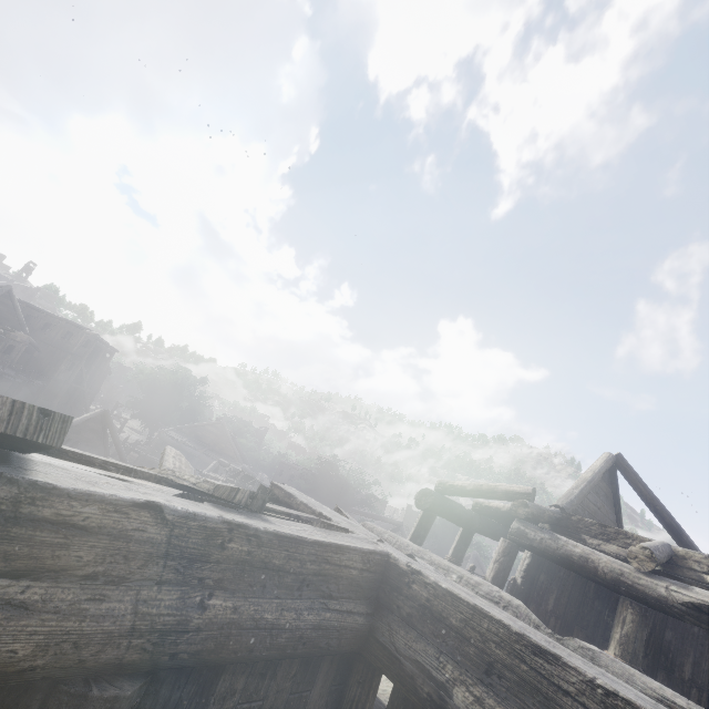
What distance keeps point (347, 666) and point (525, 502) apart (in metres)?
6.34

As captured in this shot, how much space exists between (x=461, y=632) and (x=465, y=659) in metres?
0.16

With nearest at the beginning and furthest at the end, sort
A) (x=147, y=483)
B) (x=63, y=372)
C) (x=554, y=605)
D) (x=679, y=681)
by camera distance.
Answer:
(x=147, y=483) → (x=679, y=681) → (x=554, y=605) → (x=63, y=372)

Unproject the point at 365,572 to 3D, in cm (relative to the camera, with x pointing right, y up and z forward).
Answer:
(9, -189, 308)

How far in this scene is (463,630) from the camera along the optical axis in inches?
104

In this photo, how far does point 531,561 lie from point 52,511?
10.7 metres

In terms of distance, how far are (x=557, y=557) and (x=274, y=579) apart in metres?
7.04

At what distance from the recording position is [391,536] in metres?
5.70

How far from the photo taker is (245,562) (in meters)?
2.25

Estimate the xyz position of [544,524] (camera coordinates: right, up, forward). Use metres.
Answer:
(5.05, -4.52, 9.43)

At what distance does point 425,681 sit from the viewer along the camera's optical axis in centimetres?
260

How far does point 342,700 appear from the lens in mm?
3010

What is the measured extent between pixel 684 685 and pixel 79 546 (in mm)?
10455

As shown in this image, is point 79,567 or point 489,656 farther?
point 489,656

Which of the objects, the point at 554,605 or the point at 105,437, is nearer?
the point at 554,605

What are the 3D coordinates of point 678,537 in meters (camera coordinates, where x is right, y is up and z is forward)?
(10.91, -6.17, 11.94)

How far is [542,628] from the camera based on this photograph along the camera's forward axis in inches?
157

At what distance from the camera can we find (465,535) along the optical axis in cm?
1094

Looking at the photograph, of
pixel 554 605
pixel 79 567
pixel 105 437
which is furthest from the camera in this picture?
pixel 105 437

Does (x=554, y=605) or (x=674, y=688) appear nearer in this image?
(x=674, y=688)

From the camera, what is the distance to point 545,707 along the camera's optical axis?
2186 mm

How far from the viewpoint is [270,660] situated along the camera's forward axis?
98.3 inches

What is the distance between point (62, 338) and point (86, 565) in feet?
150
